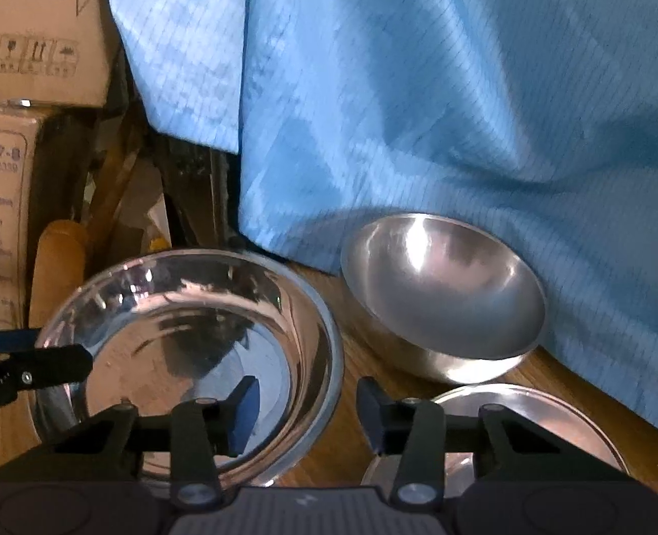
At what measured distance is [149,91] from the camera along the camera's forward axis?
0.538 ft

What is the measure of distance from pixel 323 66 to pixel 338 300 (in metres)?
0.154

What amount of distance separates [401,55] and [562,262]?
0.542ft

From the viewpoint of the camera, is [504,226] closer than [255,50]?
No

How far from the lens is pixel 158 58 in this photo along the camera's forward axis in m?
0.157

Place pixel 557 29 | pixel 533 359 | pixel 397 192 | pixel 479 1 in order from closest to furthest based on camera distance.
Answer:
pixel 557 29 → pixel 479 1 → pixel 533 359 → pixel 397 192

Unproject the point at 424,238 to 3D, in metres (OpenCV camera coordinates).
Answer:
(0.064, -0.020, 0.247)

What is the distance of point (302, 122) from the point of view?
0.222 meters

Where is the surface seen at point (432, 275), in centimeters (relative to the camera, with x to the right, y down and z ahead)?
(6.8, 0.5, 24.1)

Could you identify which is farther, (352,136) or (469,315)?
(352,136)

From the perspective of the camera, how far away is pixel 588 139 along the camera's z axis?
191mm

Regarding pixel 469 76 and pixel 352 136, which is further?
pixel 352 136

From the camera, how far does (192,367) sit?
7.16 inches

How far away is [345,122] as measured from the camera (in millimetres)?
243

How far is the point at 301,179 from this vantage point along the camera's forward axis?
0.822 ft

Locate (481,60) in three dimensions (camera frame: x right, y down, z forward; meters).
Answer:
(0.099, -0.134, 0.201)

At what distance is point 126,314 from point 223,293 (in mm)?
58

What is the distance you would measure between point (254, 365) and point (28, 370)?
114 millimetres

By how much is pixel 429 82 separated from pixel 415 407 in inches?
7.97

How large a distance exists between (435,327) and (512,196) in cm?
11.7

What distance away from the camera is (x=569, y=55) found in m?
0.164

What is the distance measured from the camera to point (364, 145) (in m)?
0.260

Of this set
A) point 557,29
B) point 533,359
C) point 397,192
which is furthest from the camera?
point 397,192
